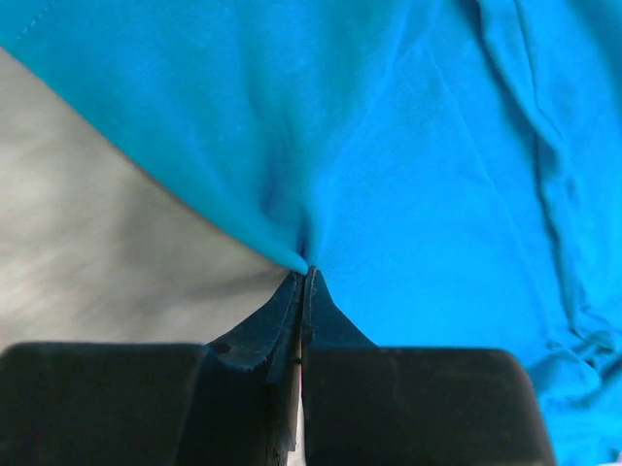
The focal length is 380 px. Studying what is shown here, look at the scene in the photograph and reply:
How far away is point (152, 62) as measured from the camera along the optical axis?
10.5 centimetres

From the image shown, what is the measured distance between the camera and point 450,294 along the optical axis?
0.20 m

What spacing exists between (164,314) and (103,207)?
43 millimetres

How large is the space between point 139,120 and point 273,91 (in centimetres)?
4.1

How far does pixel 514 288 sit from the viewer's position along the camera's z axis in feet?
0.70

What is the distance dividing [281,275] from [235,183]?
41mm

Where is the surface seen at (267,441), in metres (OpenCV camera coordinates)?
(-0.009, 0.036, 0.066)

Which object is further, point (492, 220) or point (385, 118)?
point (492, 220)

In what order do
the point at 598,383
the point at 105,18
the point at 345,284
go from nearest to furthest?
the point at 105,18 → the point at 345,284 → the point at 598,383

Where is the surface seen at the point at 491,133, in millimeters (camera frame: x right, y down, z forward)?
(76, -43, 166)

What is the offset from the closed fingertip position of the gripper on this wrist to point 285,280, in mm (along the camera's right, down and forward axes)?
(-6, -2, -18)

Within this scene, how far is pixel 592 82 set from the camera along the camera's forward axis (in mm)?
172

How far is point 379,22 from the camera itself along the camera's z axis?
0.12 m

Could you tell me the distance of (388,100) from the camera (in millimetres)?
140

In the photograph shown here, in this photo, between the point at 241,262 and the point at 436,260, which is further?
the point at 436,260

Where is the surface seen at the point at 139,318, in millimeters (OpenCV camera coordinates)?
(-61, 30, 130)

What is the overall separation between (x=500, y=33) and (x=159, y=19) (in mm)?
121

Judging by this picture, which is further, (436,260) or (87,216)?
(436,260)

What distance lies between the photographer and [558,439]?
287 mm

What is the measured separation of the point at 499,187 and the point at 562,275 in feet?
0.29

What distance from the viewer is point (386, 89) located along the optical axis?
5.40 inches

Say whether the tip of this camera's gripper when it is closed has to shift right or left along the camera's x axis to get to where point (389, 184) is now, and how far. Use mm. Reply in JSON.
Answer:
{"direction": "right", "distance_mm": 34}

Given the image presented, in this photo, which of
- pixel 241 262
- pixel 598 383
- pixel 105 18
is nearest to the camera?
pixel 105 18

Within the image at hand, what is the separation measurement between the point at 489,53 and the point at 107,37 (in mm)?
134

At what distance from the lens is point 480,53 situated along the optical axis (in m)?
0.15

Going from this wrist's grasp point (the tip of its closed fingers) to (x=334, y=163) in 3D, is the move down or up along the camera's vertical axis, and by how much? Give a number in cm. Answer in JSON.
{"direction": "up", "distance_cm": 4.3}

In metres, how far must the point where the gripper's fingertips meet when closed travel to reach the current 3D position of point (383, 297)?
0.05
